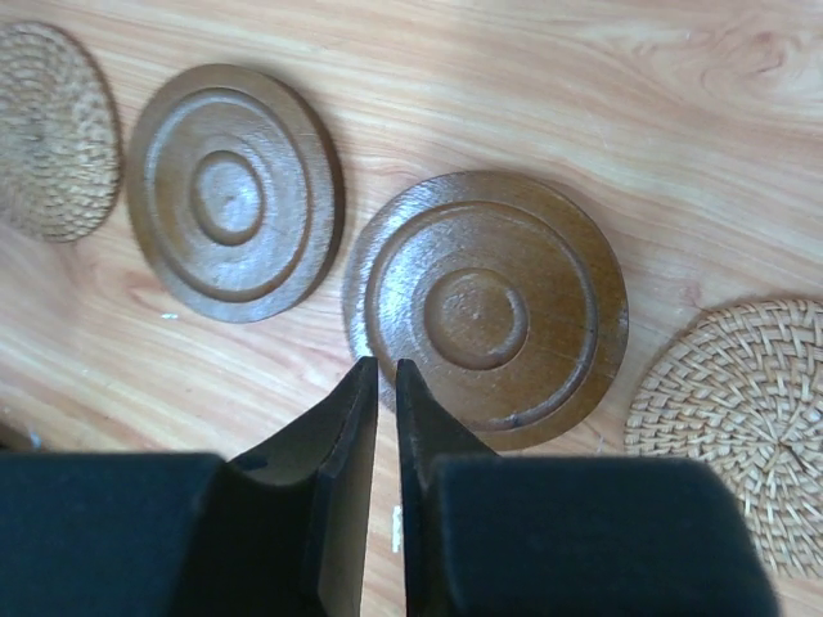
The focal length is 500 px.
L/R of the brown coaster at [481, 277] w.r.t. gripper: right
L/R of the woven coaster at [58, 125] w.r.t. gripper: left
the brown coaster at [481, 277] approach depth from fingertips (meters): 0.047
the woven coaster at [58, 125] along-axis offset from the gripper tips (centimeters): 14.6
